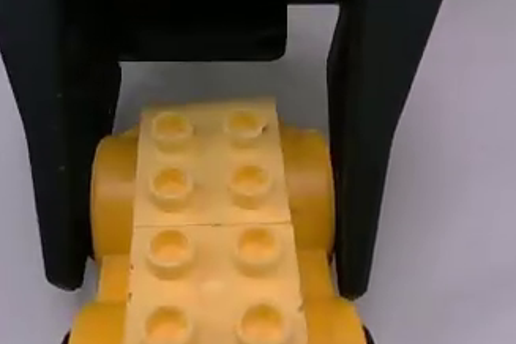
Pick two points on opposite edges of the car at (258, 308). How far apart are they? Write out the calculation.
True size ≈ 5.2 cm
Opposite edges: (96, 291), (360, 319)
Size in the image = sqrt((360 - 96)^2 + (319 - 291)^2) = 265 px
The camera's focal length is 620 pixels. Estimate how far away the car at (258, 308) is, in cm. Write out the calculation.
Depth = focal length * true size / size in the image = 620 * 5.2 / 265 = 12.2 cm
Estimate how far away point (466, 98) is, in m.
0.196
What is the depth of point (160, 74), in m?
0.211
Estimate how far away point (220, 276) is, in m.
0.114
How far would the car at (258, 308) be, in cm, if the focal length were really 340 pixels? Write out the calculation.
Depth = focal length * true size / size in the image = 340 * 5.2 / 265 = 6.7 cm
